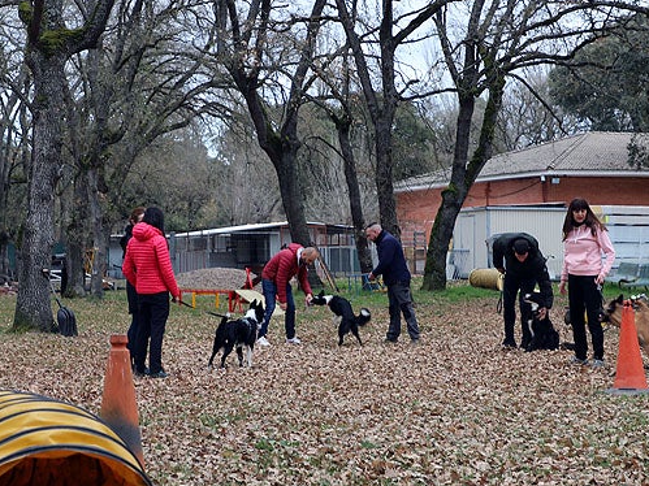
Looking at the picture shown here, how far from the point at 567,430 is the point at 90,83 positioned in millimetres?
21626

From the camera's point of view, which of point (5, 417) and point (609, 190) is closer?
point (5, 417)

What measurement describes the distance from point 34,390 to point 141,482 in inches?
247

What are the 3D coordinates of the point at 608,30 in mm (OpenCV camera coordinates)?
(5127, -3851, 19763)

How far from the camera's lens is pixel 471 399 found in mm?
9664

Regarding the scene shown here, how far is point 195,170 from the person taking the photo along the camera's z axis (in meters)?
53.0

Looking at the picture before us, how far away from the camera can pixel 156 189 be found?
4660 centimetres

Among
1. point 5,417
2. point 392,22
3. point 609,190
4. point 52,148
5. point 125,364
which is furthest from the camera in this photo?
point 609,190

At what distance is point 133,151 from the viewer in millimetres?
29651

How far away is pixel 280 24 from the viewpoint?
811 inches

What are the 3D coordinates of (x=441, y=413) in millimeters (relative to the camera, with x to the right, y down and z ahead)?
(975, 1431, 8974)

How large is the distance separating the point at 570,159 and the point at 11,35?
64.0ft

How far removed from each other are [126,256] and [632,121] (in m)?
24.1

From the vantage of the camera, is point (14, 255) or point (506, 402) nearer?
point (506, 402)

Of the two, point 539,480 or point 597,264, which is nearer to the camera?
point 539,480

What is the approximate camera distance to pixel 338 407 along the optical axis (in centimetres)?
940

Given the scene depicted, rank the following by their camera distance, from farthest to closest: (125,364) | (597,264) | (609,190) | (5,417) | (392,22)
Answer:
(609,190)
(392,22)
(597,264)
(125,364)
(5,417)

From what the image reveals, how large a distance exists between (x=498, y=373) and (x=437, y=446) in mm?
3872

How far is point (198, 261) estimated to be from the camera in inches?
1511

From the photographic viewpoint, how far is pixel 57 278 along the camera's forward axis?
3831 centimetres

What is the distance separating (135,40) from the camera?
89.0ft

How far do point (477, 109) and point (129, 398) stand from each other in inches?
1905

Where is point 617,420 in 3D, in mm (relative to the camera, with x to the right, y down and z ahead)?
(2275, 1384, 8428)
